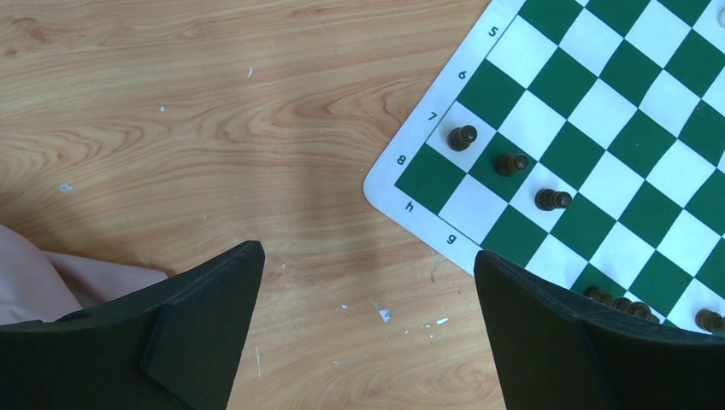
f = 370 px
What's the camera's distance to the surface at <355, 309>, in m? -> 0.260 m.
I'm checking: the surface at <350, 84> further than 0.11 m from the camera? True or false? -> True.
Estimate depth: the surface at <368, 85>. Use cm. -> 25.8 cm.
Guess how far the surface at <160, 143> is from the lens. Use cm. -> 25.0 cm.
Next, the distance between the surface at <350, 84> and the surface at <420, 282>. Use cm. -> 14.7 cm.
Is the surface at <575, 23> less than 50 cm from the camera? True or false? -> True.
